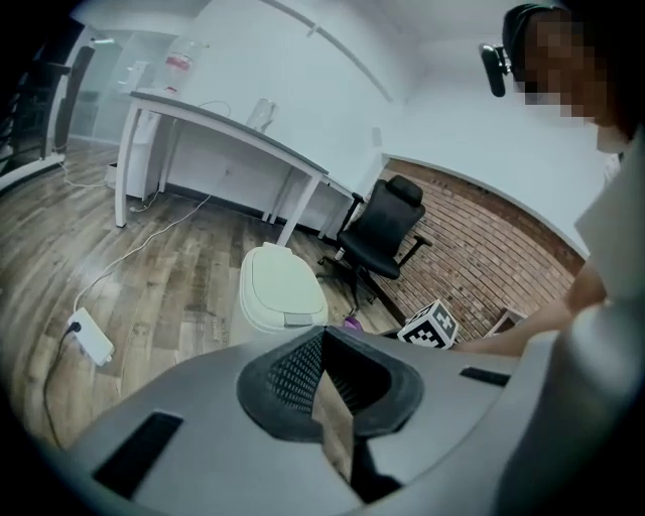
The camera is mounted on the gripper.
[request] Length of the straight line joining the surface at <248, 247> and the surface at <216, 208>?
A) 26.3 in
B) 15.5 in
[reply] A
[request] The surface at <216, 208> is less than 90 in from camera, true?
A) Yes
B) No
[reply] A
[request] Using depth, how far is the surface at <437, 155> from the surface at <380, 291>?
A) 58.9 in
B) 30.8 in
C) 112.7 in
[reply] A
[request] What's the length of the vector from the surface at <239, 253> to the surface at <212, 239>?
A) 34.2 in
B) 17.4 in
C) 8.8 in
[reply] C
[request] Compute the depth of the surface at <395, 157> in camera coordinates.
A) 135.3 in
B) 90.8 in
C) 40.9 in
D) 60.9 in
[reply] D
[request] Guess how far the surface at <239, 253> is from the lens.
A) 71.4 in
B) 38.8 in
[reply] B
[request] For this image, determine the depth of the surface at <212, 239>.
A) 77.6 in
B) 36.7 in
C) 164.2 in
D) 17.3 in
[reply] B
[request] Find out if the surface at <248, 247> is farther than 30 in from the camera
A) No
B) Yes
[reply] B
